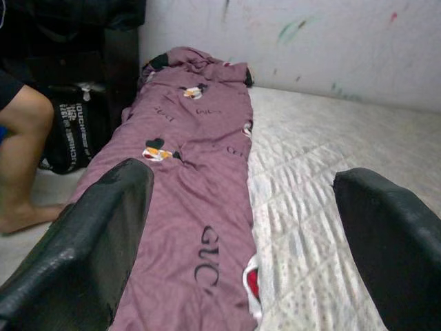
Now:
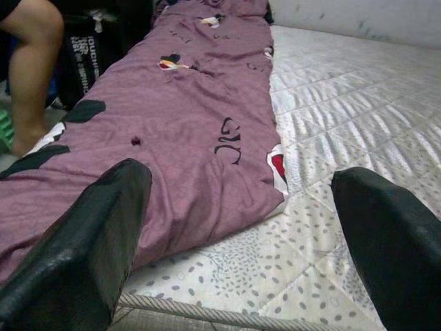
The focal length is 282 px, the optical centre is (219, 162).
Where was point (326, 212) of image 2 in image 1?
[297, 329]
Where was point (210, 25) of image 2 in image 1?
[193, 96]
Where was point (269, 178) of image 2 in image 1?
[244, 302]
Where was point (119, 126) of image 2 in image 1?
hidden
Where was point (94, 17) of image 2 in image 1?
[83, 88]
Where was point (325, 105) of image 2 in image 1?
[299, 191]
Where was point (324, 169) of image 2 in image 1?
[296, 276]
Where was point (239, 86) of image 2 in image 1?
[219, 180]
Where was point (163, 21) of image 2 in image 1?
[149, 94]
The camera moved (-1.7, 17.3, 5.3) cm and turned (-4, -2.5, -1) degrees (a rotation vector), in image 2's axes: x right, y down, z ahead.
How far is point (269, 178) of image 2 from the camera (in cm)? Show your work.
Match in image 1: (244, 302)
Lens distortion: small
Corrected for the turn = (244, 302) rotated by (4, 2.5, 1) degrees = (253, 279)
Shift in y = 279 - 178 = 101 px
Pixels from centre = 279 - 162 = 117 px
Depth = (focal length * move down - pixels from centre * move ahead) / shift = (282 * 17.3 - 117 * 5.3) / 101 = (4878.6 - 620.1) / 101 = 4258.5 / 101 = 42.2 cm
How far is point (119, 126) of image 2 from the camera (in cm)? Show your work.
Match in image 1: hidden, so can't triangulate
Depth by eye ~ 50.1 cm
